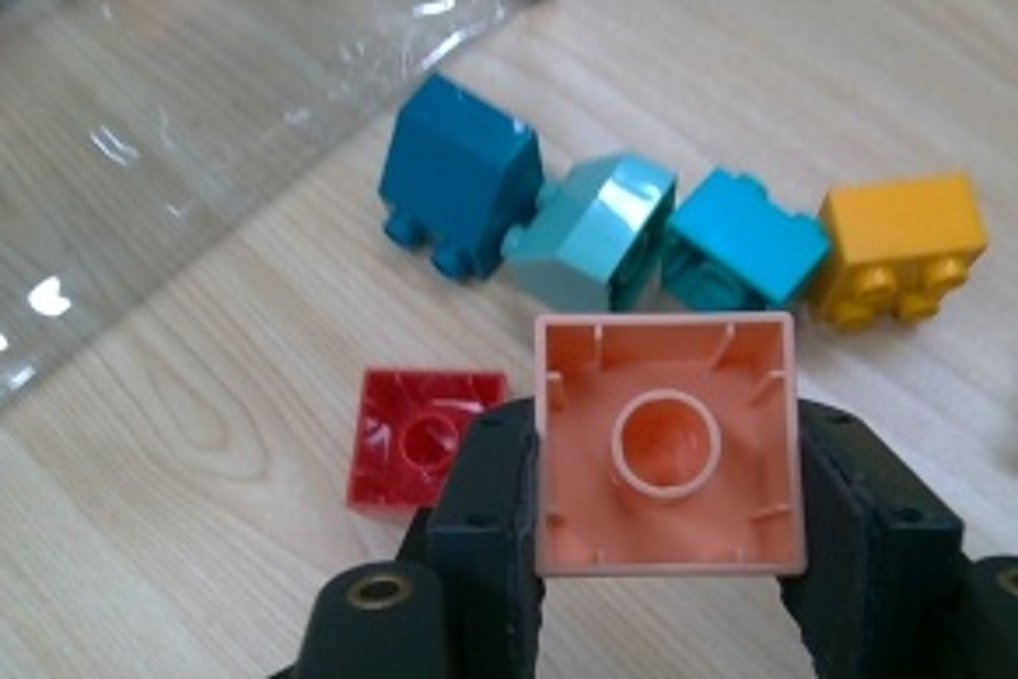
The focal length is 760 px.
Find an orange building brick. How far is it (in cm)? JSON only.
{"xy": [666, 446], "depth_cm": 9.9}
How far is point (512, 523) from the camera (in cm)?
7.6
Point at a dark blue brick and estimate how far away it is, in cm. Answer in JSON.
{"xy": [456, 173], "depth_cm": 17.7}
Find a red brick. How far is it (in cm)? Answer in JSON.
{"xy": [425, 439], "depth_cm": 16.7}
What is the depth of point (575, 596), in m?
0.172
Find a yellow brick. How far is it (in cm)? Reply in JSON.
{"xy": [904, 243], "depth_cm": 16.1}
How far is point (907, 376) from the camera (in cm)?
18.5
